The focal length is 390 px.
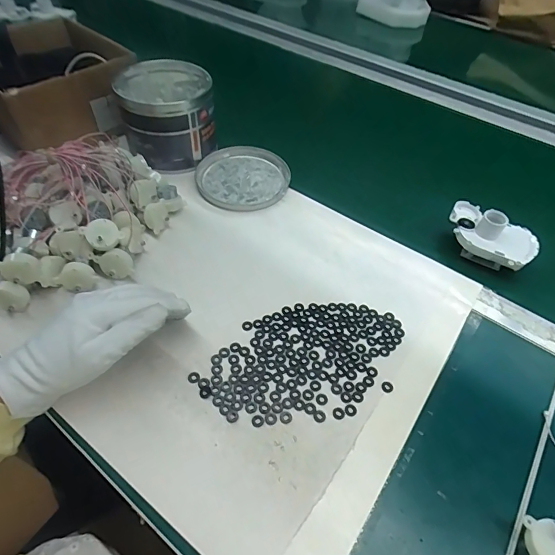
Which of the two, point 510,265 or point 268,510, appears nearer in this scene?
point 268,510

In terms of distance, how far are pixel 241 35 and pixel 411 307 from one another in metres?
0.761

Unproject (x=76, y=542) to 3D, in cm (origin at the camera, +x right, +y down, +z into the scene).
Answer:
(-20.1, 26.5, 38.5)

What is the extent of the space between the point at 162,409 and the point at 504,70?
124.4 centimetres

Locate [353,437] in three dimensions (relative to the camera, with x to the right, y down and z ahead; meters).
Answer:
(0.066, 0.138, 0.333)

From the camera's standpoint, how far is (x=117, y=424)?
1.071 ft

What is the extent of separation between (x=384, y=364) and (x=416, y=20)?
1024 mm

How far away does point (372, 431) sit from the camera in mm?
336

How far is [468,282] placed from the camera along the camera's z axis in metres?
0.456

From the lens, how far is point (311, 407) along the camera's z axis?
347mm

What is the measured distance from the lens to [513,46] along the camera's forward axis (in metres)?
1.023

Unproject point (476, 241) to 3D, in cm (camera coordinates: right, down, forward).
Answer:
(23.2, -4.2, 45.1)

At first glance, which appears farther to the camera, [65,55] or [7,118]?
[65,55]

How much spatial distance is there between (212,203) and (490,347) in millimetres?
371

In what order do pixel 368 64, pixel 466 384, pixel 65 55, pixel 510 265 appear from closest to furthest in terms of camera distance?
pixel 466 384, pixel 510 265, pixel 65 55, pixel 368 64

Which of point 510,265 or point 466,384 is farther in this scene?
point 510,265

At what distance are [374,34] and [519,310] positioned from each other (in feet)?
2.977

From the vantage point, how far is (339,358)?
1.246ft

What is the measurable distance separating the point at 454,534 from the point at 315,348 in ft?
0.599

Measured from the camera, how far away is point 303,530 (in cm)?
28.6

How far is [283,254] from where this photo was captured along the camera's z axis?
45.2 cm

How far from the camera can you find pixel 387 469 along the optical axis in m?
0.318

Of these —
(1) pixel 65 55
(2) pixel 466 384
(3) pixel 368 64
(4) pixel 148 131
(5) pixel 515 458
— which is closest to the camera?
(5) pixel 515 458
